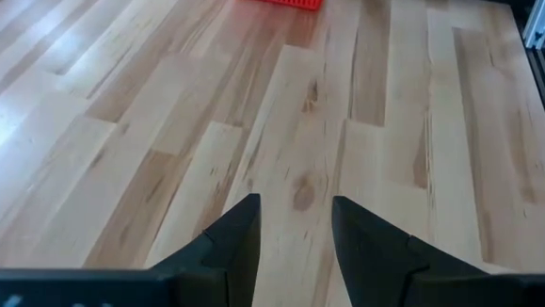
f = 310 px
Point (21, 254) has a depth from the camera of 23 centimeters.
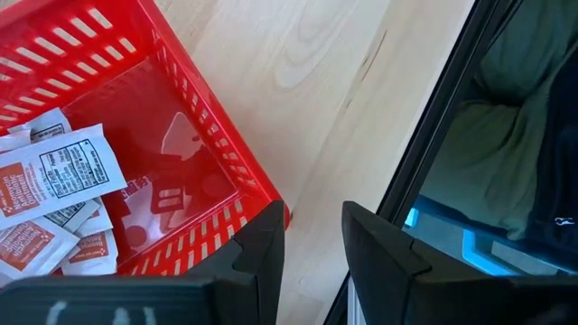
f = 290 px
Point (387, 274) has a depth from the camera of 7 centimeters.
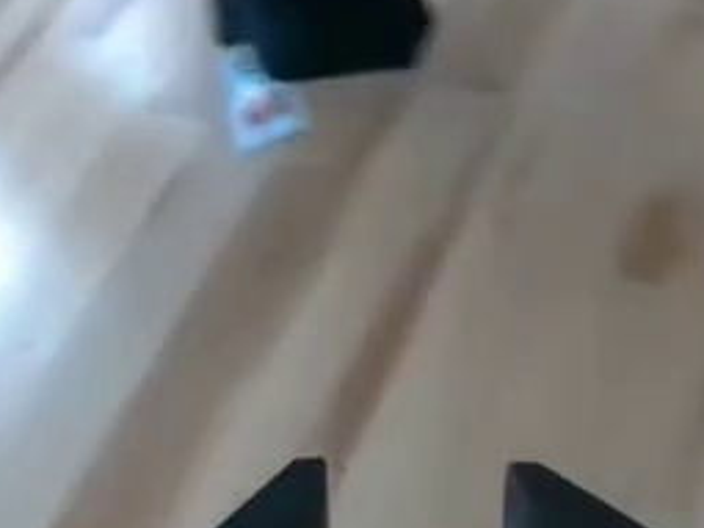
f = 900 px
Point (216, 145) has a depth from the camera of 38 centimeters.
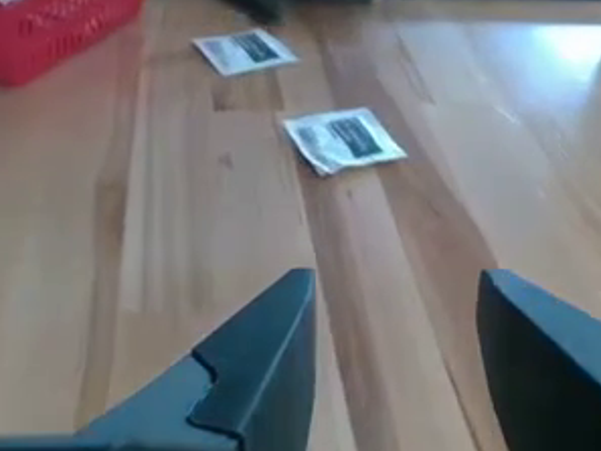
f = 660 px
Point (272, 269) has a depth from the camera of 31 centimeters.
